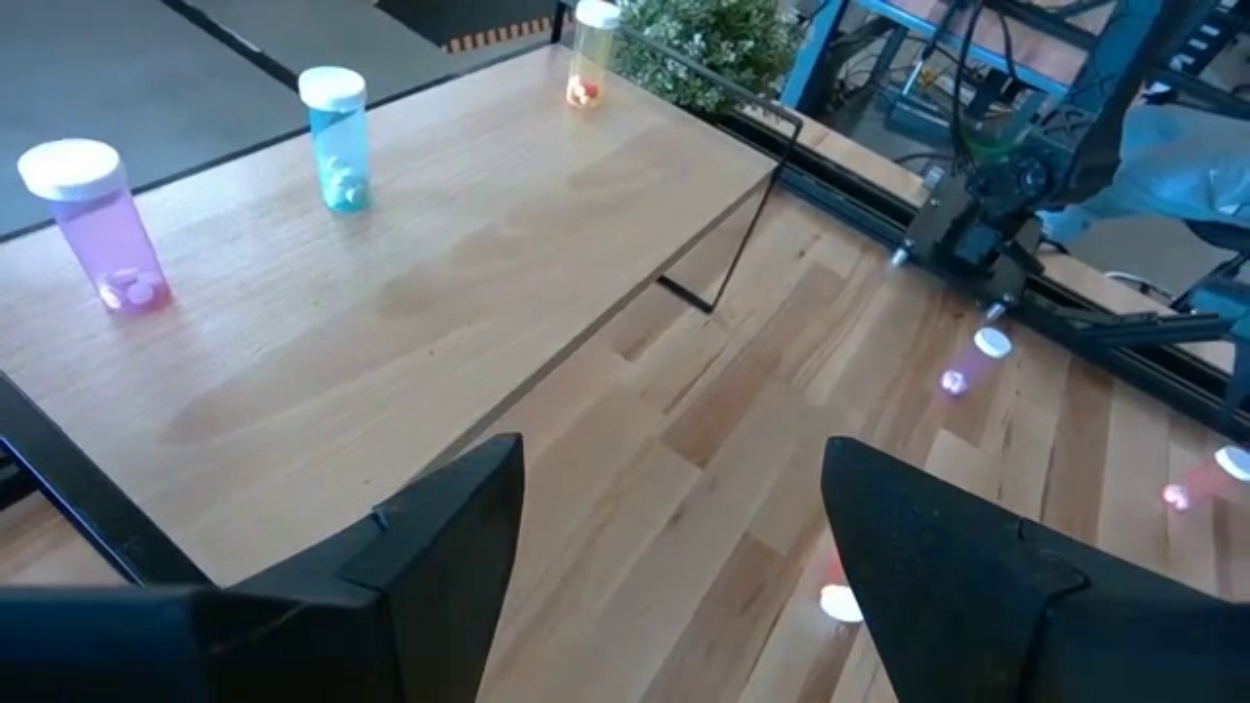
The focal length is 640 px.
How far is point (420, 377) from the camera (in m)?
0.255
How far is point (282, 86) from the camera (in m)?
2.144
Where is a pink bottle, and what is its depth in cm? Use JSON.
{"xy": [98, 223], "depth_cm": 21.7}
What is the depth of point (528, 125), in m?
0.393
